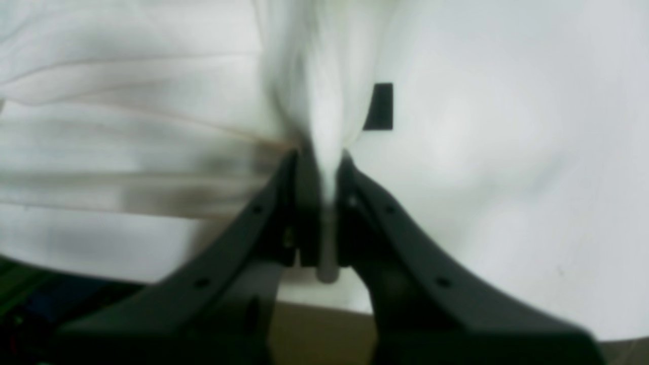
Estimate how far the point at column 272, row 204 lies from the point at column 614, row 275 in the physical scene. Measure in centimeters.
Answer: The distance is about 18.4 centimeters.
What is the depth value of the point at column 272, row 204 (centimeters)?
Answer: Depth: 8.6 centimeters.
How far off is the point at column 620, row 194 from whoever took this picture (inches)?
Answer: About 5.3 inches.
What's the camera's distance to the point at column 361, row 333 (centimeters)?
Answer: Depth: 15.0 centimeters.
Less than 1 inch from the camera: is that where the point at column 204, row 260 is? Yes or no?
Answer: no
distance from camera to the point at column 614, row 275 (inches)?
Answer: I'd estimate 5.7 inches.
